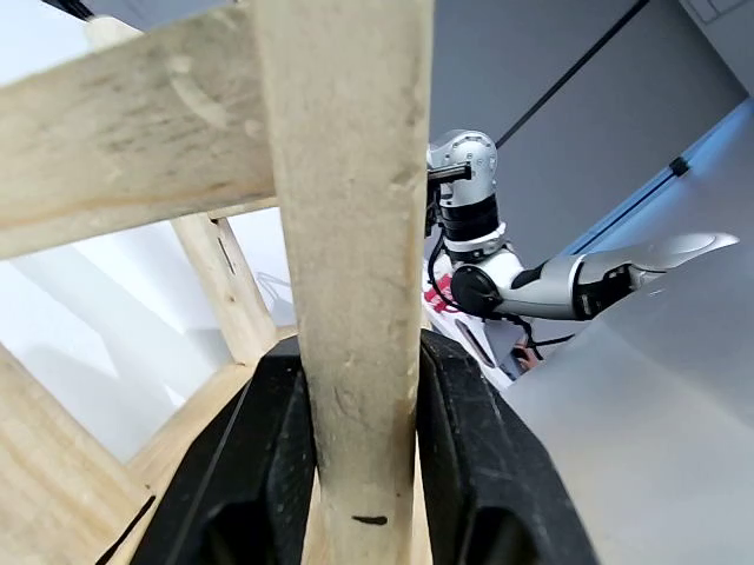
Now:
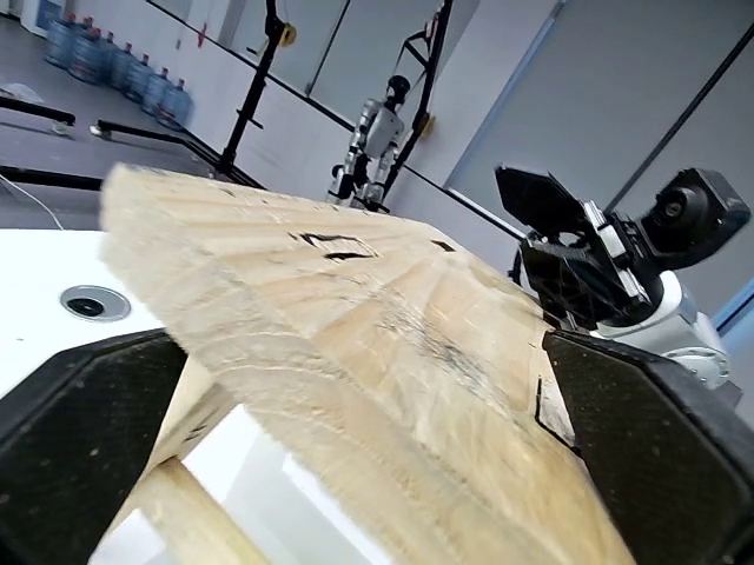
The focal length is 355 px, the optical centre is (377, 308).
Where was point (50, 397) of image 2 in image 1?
on the gripper
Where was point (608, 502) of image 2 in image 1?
on the gripper
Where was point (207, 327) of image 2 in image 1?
moved
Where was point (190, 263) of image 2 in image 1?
moved
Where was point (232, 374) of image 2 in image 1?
moved
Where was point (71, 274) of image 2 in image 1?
out of view
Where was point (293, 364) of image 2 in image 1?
moved
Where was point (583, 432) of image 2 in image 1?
on the gripper
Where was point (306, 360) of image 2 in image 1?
moved
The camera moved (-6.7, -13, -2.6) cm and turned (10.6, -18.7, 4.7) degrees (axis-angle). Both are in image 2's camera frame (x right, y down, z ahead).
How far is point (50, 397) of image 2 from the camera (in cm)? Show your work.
Match in image 1: it moves with the camera, so can't triangulate
Depth by eye ≈ 5.3 cm
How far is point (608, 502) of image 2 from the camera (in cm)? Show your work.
Match in image 1: it moves with the camera, so can't triangulate
Depth by eye ≈ 6.8 cm
